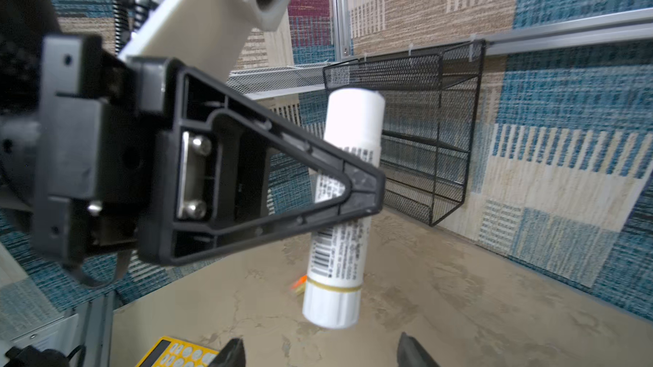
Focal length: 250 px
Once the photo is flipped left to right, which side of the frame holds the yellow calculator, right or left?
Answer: right
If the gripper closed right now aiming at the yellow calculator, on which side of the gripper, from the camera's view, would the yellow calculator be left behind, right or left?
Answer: left
